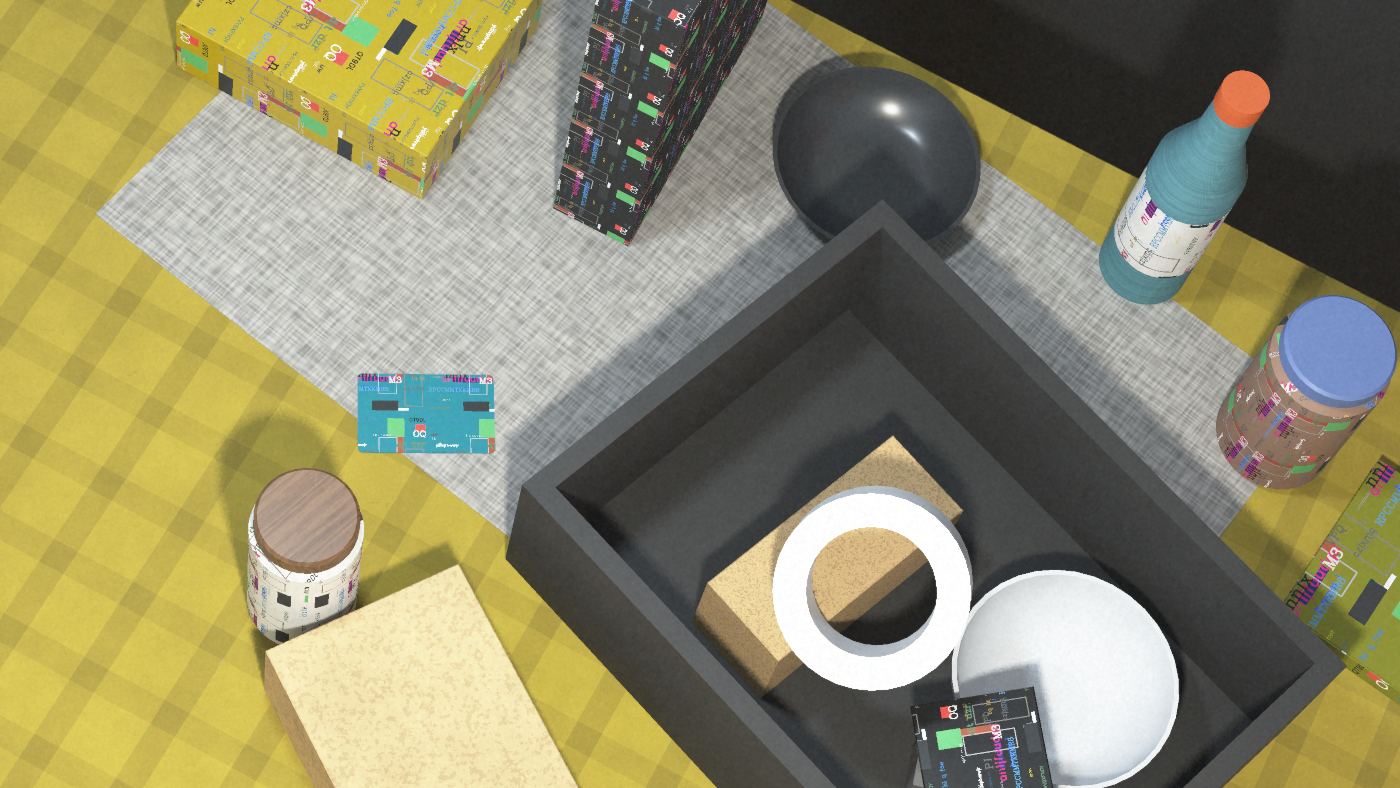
sensor-to-bowl at <876, 152> distance: 6.8 feet
the bottle at <1183, 195> camera depth: 6.3 feet
distance from the card at <426, 413> to the bowl at <876, 152>: 1.2 feet
Euclidean distance the surface at <893, 94> to the bottle at <1183, 195>: 0.8 feet
the surface at <587, 120> observed depth: 6.2 feet
